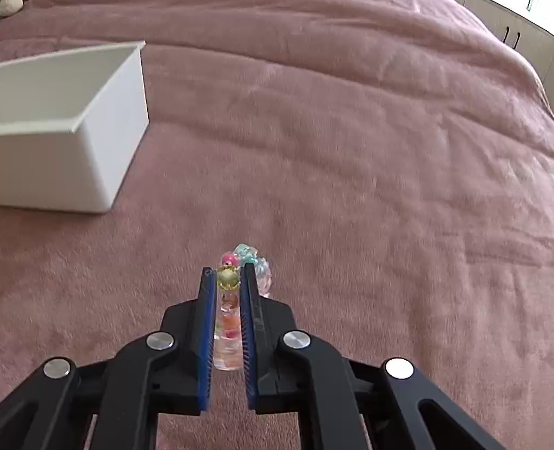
farther one between the bed at pixel [337, 134] and point [105, 300]: bed at pixel [337, 134]
farther one between point [327, 254] and point [231, 443]: point [327, 254]
farther one between point [378, 329] and point [322, 217]: point [322, 217]
farther one between point [439, 297] and point [155, 77]: point [155, 77]
measured distance point [322, 217] to point [327, 254] (millimeters): 38
dist the bed at pixel [337, 134] to point [155, 77] (millimeters): 264
distance point [378, 329] to point [439, 297] (millimeters): 63
